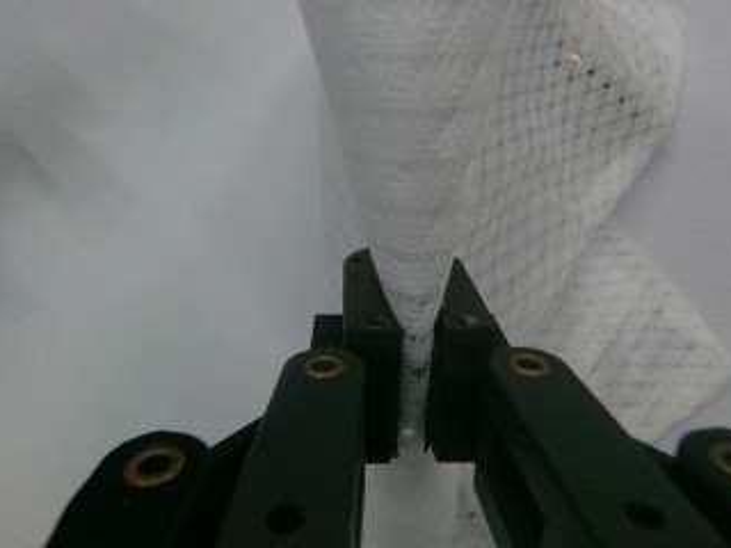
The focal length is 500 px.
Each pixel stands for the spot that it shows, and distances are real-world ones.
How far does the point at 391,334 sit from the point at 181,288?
0.451 ft

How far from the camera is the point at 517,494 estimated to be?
67 mm

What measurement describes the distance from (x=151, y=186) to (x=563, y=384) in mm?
206

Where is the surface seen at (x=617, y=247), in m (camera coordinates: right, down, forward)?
(0.084, -0.009, 0.163)

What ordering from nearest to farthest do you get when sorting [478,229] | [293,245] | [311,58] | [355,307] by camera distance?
[355,307] < [478,229] < [293,245] < [311,58]

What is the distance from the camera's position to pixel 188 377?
17.6cm

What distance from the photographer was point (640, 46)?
0.620 feet

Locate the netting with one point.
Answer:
(480, 147)

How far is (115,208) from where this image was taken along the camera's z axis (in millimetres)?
222

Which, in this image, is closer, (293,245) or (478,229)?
(478,229)

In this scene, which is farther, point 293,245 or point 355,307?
point 293,245

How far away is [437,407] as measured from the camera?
82 millimetres

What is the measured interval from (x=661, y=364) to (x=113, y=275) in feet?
0.665

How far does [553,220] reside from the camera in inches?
6.54

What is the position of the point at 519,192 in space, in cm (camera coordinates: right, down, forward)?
(5.3, -2.8, 16.9)

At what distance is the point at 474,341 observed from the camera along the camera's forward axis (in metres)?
0.080

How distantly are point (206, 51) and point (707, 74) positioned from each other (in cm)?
23.2

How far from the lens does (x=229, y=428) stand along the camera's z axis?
165mm
